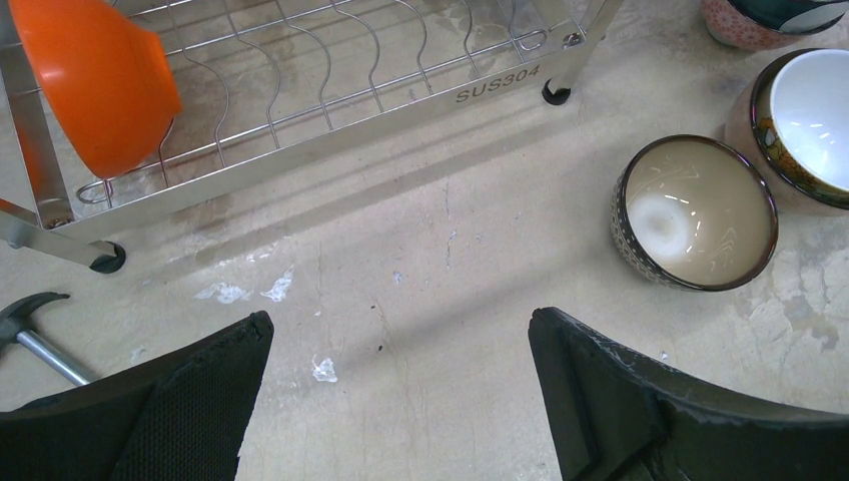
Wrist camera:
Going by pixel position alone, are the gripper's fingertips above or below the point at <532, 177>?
below
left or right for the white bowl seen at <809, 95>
right
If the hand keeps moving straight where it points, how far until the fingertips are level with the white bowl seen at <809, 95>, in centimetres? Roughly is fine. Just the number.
23
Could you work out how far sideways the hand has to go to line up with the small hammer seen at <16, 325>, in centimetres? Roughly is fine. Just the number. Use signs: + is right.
-27
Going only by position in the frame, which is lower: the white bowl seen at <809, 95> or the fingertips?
the fingertips
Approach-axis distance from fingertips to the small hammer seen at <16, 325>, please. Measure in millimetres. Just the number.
73
